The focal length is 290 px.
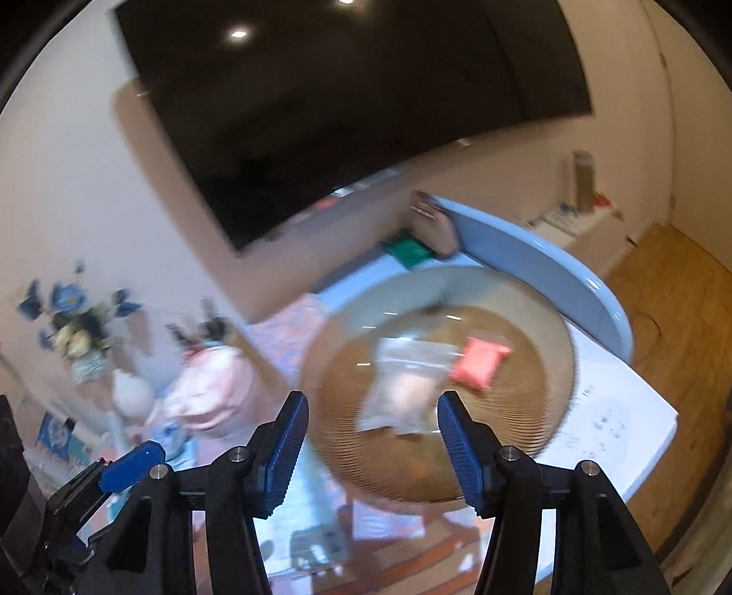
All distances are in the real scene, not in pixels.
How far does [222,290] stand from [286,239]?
160 millimetres

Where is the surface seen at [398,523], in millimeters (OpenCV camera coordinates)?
(29, 198, 193)

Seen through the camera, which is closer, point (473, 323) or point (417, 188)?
point (473, 323)

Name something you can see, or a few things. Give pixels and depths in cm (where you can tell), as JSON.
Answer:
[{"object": "broad amber glass bowl", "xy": [549, 320]}, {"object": "small coral-red packet", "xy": [481, 362], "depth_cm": 27.9}, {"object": "counter", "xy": [613, 413]}]

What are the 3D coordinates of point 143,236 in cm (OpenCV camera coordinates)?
(-39.8, -12.1, 39.2)

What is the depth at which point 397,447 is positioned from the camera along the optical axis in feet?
0.788

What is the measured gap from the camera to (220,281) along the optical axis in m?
0.499

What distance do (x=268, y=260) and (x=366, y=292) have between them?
0.840ft

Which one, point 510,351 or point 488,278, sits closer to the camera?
point 510,351

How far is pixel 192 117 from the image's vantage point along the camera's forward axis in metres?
0.276

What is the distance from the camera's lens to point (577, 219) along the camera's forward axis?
0.684 meters

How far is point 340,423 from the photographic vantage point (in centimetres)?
26.5

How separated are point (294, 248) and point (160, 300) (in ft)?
0.965

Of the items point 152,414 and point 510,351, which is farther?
point 152,414

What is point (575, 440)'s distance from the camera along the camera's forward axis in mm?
191

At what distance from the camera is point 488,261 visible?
423 mm

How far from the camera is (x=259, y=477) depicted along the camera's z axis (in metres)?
0.066

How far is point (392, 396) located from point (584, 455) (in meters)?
0.203
